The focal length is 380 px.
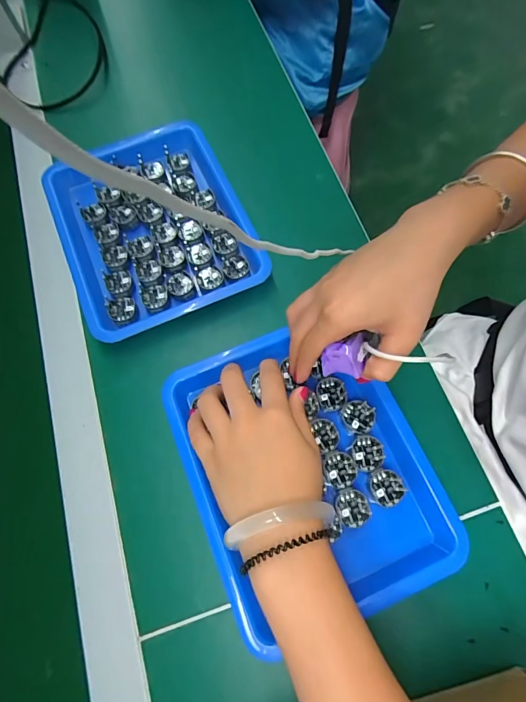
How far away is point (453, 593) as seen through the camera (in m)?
0.288

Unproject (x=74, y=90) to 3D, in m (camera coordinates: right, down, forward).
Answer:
(-0.222, -0.306, 0.446)

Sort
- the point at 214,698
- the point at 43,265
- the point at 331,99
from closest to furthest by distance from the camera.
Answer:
the point at 214,698
the point at 43,265
the point at 331,99

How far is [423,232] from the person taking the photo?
25.1cm

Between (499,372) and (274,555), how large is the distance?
0.233m

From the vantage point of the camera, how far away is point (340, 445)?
31.1 cm

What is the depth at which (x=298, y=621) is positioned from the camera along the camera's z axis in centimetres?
18.7

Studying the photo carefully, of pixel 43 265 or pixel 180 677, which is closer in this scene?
pixel 180 677

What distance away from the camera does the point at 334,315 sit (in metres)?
0.248

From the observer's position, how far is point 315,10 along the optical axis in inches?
24.97

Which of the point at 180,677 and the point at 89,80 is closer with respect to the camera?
the point at 180,677

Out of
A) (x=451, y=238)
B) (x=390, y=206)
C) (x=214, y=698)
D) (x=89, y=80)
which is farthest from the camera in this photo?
(x=390, y=206)

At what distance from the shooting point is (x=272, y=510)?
0.701 ft

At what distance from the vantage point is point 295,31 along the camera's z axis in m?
0.643

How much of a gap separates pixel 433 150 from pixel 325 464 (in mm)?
1412

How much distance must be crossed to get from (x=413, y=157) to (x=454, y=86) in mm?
349

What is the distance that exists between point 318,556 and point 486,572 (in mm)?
178

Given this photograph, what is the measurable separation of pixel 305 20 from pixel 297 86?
0.094 m

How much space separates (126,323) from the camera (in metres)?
0.346

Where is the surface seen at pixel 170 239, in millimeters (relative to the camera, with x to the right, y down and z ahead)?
(-92, -110, 376)

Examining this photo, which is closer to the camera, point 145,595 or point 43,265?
point 145,595

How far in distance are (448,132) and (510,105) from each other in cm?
34.0

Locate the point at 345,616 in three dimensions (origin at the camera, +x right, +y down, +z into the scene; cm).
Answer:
(4.1, 13.1, 18.8)
